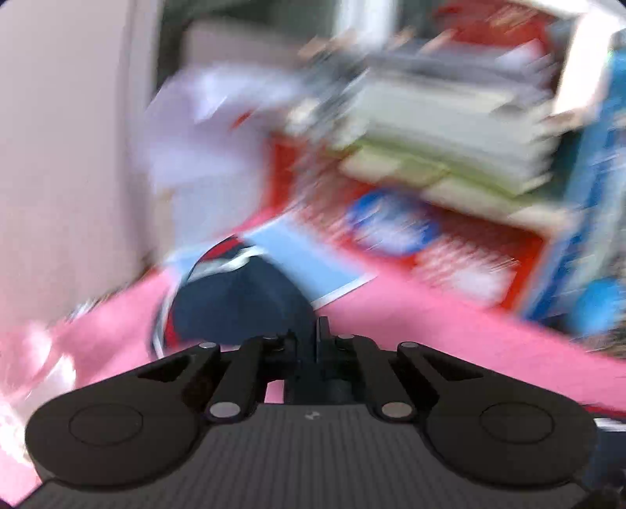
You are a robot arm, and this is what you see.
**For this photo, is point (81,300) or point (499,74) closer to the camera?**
Going with point (499,74).

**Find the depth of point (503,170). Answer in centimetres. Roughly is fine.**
About 19 cm.

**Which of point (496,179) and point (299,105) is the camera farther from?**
Point (299,105) lies farther out.

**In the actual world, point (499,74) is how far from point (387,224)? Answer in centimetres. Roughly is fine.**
That's roughly 21 cm.

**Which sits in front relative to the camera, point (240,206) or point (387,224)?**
Point (387,224) is in front.

